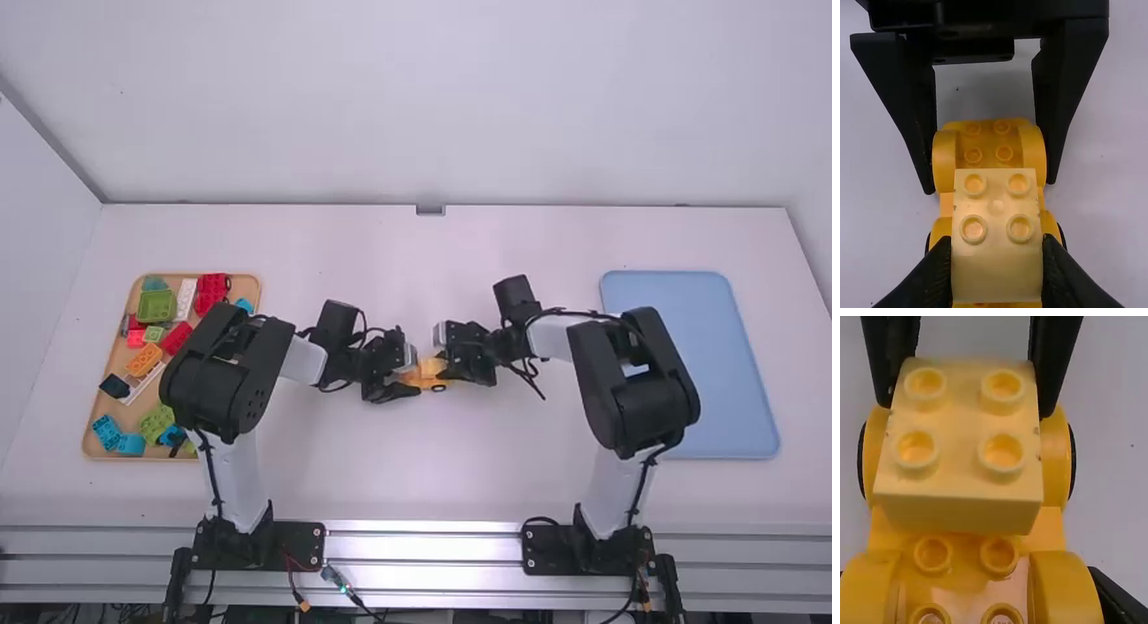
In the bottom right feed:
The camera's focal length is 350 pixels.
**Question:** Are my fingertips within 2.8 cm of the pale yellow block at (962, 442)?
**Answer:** No

